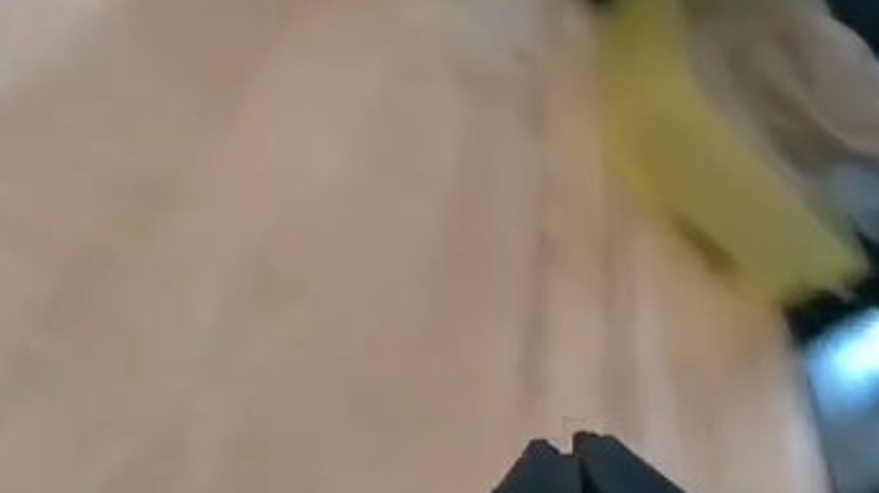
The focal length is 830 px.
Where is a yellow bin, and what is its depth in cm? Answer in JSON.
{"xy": [711, 162], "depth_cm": 48.8}
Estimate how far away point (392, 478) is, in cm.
23.9
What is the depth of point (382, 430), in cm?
24.6
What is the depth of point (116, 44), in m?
0.25
